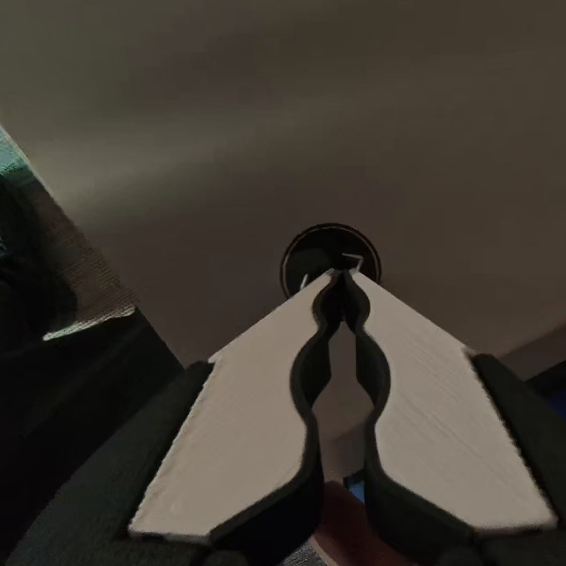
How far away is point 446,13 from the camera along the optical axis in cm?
13.8

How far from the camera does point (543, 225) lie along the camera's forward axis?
14.9 cm

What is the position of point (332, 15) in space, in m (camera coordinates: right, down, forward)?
(0.016, -0.079, 0.140)

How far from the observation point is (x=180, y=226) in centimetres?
15.6

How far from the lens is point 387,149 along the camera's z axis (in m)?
0.147

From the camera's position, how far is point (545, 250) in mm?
150

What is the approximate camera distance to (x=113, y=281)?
91.5cm

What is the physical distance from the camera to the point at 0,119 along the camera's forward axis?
15.2 cm

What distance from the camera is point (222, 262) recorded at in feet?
0.517

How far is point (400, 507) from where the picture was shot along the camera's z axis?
0.212 ft
